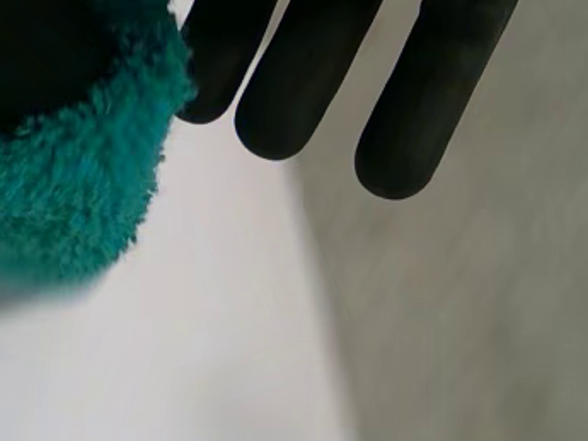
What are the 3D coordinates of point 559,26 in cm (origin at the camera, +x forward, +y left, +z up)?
(61.8, -23.1, 17.1)

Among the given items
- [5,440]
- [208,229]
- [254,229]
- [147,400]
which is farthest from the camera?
[254,229]

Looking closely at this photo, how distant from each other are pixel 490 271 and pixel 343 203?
14.4 centimetres

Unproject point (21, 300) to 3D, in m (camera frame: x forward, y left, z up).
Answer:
(0.260, 0.109, -0.033)

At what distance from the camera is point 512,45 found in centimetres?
62.9

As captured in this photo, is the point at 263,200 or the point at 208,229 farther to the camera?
the point at 263,200

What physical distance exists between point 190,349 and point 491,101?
0.381 meters

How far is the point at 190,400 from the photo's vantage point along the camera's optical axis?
0.391 meters

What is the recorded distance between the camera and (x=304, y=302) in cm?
68.1

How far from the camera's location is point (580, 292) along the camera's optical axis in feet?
2.030

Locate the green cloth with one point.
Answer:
(60, 201)

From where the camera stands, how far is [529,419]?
631 millimetres

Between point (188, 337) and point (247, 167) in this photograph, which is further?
point (247, 167)

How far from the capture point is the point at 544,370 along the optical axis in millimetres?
627

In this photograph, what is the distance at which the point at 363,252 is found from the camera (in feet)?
2.190

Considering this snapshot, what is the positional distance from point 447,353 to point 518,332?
64 millimetres

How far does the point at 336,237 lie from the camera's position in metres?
0.674

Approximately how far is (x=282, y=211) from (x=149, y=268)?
0.301 meters
